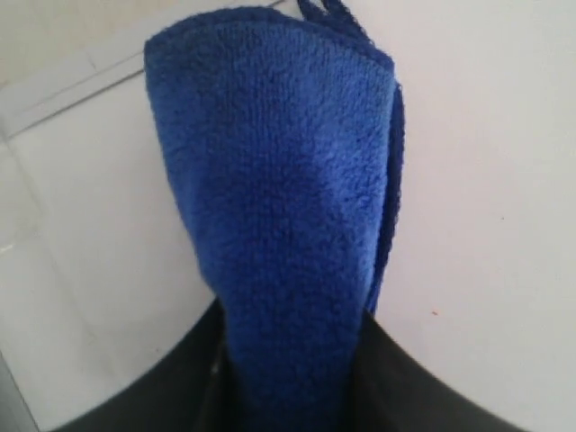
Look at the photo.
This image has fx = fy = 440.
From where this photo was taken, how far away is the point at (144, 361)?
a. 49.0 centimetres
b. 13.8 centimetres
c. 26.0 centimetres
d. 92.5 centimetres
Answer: b.
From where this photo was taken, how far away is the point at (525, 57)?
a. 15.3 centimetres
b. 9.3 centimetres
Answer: a.
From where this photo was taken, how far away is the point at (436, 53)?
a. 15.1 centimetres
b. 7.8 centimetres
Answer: a.
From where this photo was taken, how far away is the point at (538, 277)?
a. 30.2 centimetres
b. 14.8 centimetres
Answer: b.
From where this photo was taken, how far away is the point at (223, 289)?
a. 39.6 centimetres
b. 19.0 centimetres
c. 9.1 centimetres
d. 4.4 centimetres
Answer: c.
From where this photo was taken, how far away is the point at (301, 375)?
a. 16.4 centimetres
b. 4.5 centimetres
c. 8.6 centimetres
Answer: c.
